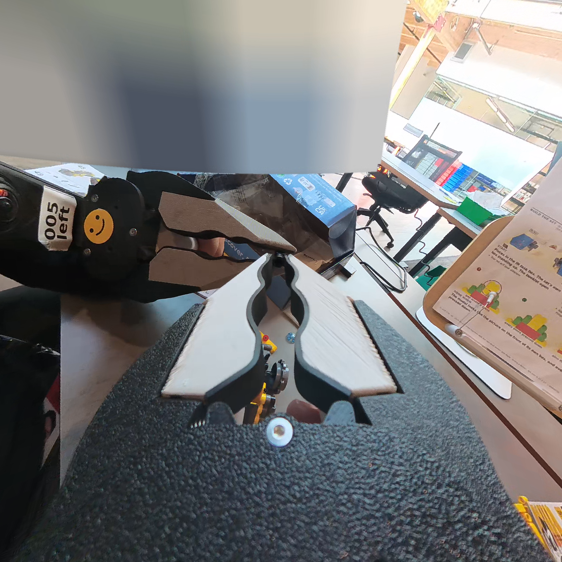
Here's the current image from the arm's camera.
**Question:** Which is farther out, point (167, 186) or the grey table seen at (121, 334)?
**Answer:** grey table seen at (121, 334)

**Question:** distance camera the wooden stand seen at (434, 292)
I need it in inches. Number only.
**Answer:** 17.4

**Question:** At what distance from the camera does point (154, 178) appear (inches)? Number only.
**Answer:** 6.6

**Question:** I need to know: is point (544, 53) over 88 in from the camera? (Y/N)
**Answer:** Y

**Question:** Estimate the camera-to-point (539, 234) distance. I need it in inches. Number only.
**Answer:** 15.6

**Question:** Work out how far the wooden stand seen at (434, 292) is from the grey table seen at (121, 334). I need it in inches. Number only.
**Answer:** 19.7

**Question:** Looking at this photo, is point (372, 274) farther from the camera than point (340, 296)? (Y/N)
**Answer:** Y

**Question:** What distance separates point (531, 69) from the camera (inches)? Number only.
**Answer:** 184.3

